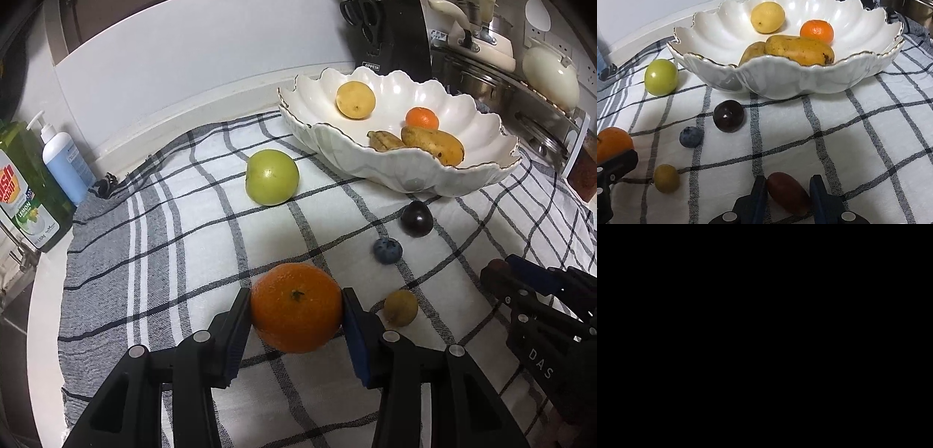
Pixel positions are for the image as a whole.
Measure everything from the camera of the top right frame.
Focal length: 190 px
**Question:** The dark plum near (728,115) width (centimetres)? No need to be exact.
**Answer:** 3 centimetres

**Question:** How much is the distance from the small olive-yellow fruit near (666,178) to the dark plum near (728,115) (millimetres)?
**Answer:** 74 millimetres

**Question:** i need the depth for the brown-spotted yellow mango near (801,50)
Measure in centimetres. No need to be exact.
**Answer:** 18 centimetres

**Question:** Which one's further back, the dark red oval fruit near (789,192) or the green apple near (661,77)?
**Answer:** the green apple

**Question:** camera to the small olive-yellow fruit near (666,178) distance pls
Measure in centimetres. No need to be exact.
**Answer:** 12 centimetres

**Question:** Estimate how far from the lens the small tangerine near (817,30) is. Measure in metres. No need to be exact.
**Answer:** 0.22 metres

